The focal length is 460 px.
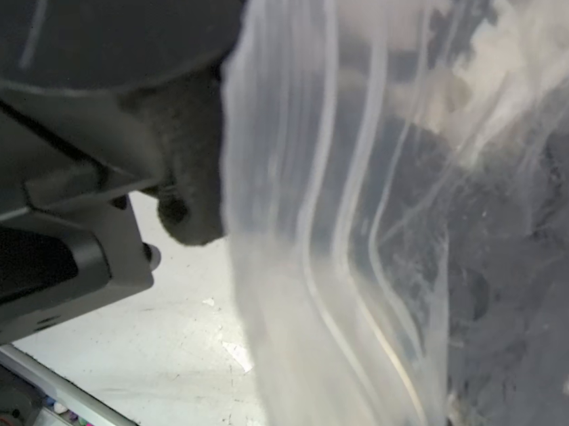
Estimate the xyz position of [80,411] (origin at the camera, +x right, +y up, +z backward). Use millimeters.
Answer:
(-146, -141, -420)

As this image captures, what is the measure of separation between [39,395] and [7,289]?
0.336m

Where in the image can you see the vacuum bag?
(339,209)

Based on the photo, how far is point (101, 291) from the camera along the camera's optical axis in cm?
14.7

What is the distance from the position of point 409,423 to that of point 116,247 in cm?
9.9

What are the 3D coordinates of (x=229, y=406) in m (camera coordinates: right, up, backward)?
(-0.035, -0.134, -0.374)

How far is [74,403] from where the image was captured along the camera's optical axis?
0.422 m

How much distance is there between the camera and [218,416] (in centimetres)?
37.7

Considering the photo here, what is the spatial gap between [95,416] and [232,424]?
111mm

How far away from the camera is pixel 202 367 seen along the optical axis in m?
0.383

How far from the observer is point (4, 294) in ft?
0.457

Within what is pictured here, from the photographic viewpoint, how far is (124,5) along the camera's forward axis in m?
0.069

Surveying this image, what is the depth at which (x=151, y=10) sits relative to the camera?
0.069m

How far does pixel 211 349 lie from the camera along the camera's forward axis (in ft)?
1.253
